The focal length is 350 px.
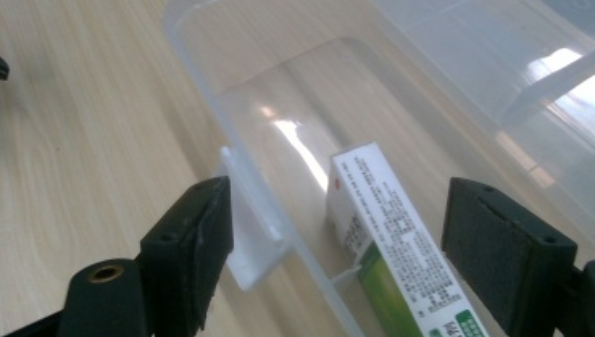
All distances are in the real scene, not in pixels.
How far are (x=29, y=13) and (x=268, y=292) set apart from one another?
0.40 meters

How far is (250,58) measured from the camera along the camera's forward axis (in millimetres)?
355

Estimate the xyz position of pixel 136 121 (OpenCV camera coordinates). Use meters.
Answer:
(-0.147, -0.043, 0.323)

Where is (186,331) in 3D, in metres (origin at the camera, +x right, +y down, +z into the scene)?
(-0.022, 0.033, 0.070)

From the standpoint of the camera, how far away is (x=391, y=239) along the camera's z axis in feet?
0.55

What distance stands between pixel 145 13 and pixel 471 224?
411 mm

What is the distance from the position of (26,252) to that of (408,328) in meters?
0.28

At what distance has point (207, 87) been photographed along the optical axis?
0.22 m

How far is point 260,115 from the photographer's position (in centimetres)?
32.3

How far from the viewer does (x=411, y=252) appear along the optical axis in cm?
16.5

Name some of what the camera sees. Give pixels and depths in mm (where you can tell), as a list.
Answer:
- clear plastic box [207, 86]
- white-and-green cardboard box [403, 262]: 163 mm

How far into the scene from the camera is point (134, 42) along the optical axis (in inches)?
14.53

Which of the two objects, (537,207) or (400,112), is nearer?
(537,207)

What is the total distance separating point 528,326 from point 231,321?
21.1 centimetres

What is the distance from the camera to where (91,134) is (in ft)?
1.04

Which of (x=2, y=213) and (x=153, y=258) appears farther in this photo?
(x=2, y=213)

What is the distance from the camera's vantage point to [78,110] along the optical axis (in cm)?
33.1

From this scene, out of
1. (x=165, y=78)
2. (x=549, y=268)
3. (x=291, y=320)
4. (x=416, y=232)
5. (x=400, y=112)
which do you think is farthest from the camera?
(x=165, y=78)
